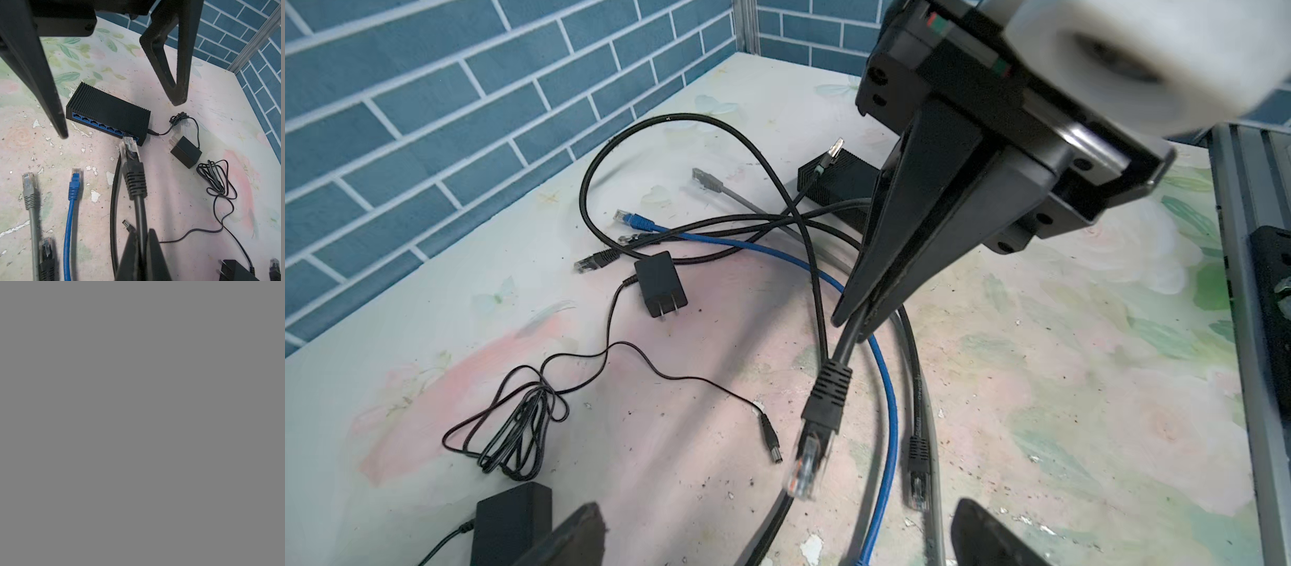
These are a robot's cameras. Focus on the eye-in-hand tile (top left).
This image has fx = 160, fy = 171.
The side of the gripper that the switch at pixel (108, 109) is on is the left.
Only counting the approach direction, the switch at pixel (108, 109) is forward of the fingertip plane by 218 millimetres.
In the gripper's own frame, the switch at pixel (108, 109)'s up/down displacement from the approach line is 16 millimetres up.
